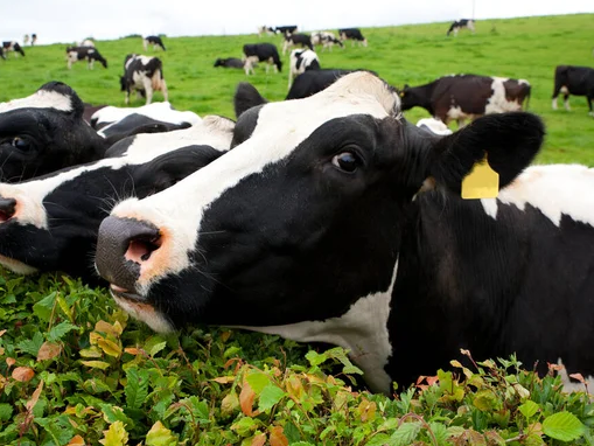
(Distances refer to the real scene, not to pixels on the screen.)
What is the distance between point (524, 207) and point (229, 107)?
55.6 feet

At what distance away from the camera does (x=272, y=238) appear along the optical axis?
2632 millimetres

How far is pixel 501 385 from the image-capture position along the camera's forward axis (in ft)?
6.28

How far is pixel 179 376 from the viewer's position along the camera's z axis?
2.15 m

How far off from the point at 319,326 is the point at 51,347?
1.30 m

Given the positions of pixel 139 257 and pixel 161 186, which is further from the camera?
pixel 161 186

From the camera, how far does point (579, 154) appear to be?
16317 millimetres

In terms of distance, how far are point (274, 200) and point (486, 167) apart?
1083 mm

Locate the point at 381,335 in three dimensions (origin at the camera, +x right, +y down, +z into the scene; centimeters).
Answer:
(46, 61, 324)

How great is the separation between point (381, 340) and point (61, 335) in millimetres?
1705

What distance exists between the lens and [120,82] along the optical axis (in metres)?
26.2

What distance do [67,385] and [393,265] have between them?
169 centimetres

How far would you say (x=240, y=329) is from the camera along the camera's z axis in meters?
2.85

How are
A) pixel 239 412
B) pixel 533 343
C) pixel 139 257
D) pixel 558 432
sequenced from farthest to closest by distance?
pixel 533 343
pixel 139 257
pixel 239 412
pixel 558 432

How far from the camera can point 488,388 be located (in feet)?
6.26

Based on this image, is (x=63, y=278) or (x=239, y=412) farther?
(x=63, y=278)

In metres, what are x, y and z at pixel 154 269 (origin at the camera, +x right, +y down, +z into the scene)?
(-0.55, 0.18, 2.34)

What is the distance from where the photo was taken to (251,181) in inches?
104

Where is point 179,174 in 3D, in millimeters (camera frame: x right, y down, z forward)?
(-749, -308, 3821)

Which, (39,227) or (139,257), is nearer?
(139,257)

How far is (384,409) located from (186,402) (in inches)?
24.5

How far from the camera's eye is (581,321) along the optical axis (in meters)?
3.52

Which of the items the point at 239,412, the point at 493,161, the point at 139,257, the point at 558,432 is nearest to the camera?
the point at 558,432
